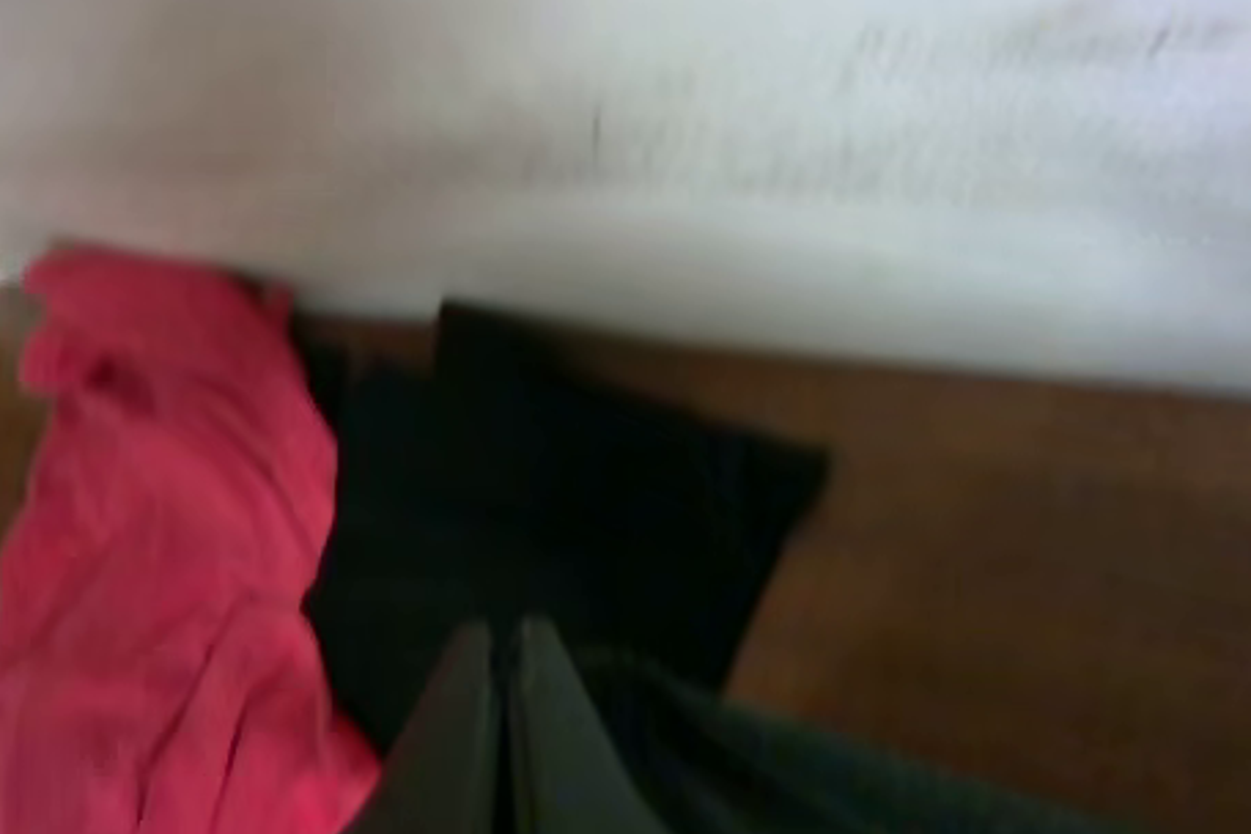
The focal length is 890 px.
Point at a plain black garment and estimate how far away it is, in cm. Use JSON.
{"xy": [547, 497], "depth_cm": 33.1}
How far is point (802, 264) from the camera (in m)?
0.275
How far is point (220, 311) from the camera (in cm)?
38.1
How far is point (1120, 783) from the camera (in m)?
0.257
